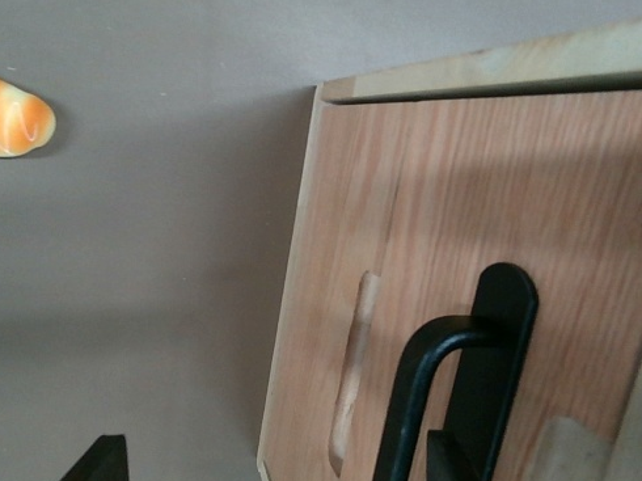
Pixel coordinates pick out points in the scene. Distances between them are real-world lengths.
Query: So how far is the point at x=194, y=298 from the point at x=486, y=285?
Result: 275 millimeters
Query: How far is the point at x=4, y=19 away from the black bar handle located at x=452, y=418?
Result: 355 millimeters
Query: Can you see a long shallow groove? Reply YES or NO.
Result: YES
